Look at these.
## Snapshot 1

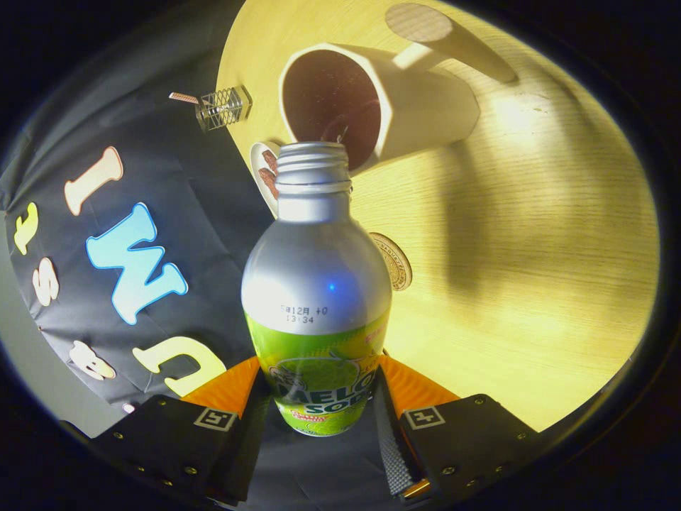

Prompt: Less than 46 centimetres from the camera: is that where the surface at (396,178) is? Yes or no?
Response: yes

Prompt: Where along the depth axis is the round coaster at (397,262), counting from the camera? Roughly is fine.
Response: 30 centimetres, roughly.

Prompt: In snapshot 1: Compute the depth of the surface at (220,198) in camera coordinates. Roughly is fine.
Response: I'd estimate 62 centimetres.

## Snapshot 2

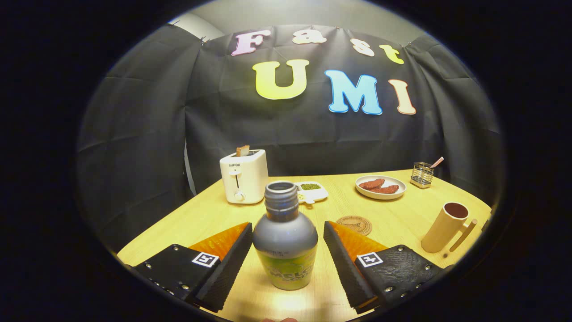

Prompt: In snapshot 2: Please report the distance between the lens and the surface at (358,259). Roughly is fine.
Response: About 7 centimetres from the camera.

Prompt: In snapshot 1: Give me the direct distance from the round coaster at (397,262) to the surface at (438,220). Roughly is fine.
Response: 10 centimetres

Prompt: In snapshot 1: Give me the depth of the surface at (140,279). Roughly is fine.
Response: About 52 centimetres from the camera.

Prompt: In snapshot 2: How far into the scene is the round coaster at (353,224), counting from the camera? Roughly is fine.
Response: The round coaster at (353,224) sits about 28 centimetres away.

